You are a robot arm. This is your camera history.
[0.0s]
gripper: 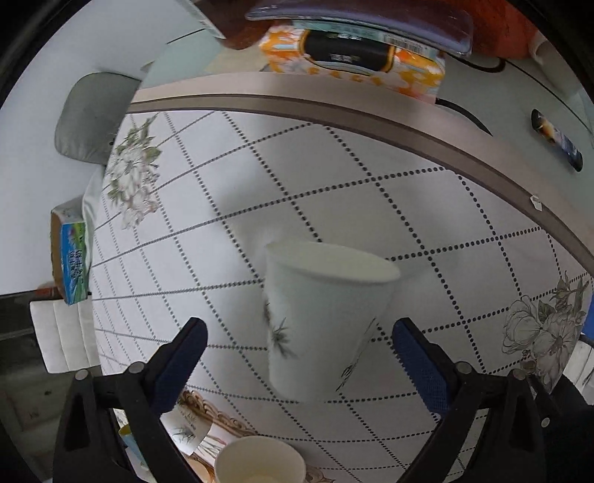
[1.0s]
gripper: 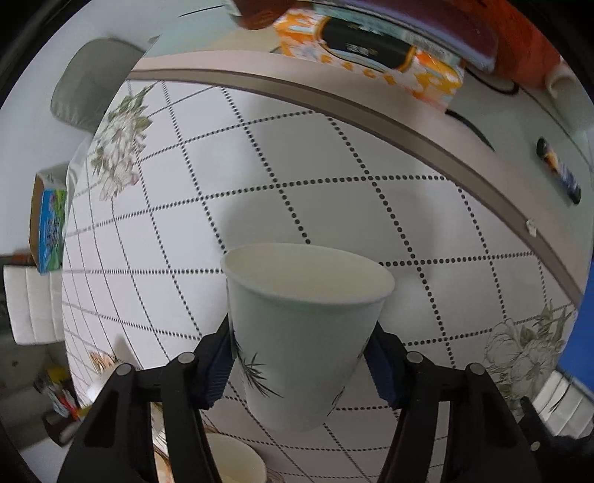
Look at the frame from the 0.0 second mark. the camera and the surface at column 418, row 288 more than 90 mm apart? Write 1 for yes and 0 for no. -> 1
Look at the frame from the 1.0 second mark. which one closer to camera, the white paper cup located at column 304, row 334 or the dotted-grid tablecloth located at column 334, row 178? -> the white paper cup
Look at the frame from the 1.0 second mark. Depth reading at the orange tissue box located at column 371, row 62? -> approx. 107 mm
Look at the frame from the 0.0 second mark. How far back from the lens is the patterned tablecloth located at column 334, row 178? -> approx. 155 mm
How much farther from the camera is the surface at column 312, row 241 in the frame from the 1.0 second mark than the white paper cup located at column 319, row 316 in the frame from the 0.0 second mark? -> 50 mm
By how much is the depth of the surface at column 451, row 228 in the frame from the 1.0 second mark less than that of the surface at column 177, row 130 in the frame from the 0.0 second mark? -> 72 mm
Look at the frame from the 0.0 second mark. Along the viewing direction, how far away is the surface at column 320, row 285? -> approx. 94 mm
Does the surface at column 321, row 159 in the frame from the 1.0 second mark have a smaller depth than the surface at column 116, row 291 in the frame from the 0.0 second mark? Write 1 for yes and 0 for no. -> 1
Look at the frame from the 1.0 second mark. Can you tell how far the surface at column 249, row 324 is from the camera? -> approx. 74 mm
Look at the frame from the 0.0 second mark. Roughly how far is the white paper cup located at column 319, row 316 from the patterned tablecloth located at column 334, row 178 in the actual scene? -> approx. 101 mm
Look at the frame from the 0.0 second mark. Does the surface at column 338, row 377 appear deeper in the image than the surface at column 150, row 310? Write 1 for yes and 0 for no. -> 0
